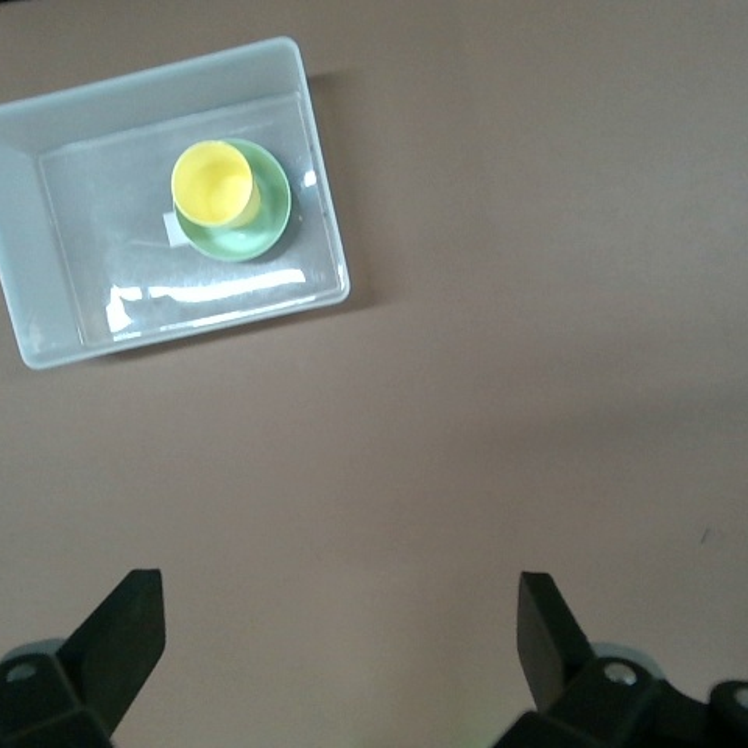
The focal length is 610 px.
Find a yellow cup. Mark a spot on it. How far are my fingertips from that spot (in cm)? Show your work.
Where the fingertips would meet: pixel (341, 609), depth ≈ 16.4 cm
Yellow cup: pixel (215, 194), depth ≈ 57.4 cm
Ahead = object depth - fingertip depth = 57.4 - 16.4 = 41.0 cm
Right of the fingertips ≈ -14.5 cm
Down from the fingertips ≈ -24.0 cm
Distance = √(ahead² + right² + down²) = √(41.0² + (-14.5)² + (-24.0)²) = 49.7 cm
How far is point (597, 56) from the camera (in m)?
0.629
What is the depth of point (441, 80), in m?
0.633
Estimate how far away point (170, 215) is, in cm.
65.1
